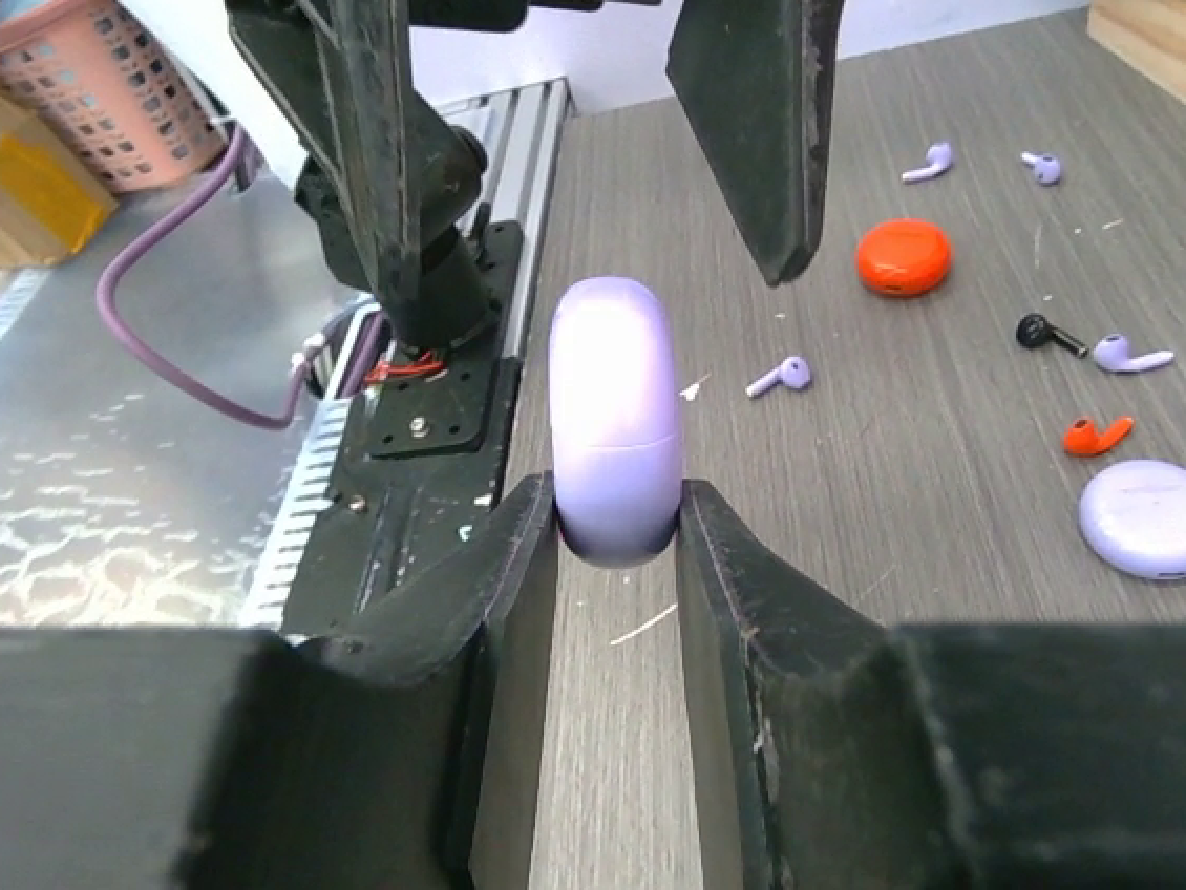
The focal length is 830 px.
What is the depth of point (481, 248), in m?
0.556
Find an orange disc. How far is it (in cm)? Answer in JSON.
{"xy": [903, 261], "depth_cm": 43.4}
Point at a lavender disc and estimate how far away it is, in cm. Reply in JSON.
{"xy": [1153, 517], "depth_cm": 30.7}
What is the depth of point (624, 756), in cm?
31.9
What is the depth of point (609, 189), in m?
0.585
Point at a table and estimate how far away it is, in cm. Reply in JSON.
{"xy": [914, 576], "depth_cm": 33.8}
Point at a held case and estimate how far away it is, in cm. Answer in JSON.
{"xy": [613, 418], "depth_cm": 12.0}
